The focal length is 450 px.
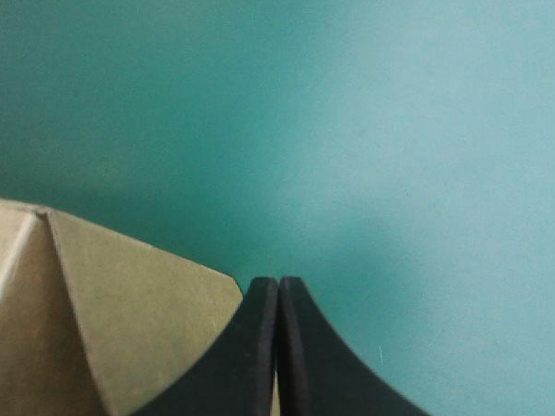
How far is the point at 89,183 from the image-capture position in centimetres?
30.7

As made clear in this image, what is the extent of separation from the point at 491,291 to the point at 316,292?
0.10m

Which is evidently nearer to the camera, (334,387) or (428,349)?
(334,387)

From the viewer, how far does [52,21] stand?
0.32 meters

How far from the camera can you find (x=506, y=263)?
256 mm

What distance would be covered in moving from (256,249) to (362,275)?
0.217 feet

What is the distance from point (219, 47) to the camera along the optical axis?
0.30 m

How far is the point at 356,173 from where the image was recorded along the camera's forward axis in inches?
10.85

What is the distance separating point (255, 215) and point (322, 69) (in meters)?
0.10

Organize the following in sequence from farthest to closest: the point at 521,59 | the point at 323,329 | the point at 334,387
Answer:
the point at 521,59
the point at 323,329
the point at 334,387

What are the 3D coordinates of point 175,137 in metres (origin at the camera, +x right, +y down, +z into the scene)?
(-0.067, -0.047, 0.298)

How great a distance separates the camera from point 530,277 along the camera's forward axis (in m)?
0.25

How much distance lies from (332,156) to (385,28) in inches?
3.36

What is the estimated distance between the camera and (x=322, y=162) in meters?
0.28

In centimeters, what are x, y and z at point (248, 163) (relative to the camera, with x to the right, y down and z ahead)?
(-1.9, -2.9, 28.9)

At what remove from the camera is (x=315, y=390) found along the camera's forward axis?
0.07 meters

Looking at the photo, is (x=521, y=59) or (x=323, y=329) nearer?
(x=323, y=329)

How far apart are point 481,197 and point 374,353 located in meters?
0.11

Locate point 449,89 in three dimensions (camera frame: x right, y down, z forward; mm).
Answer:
(101, -70, 267)

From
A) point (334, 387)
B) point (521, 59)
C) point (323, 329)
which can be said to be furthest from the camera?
point (521, 59)

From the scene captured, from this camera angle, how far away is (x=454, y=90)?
26.6 centimetres
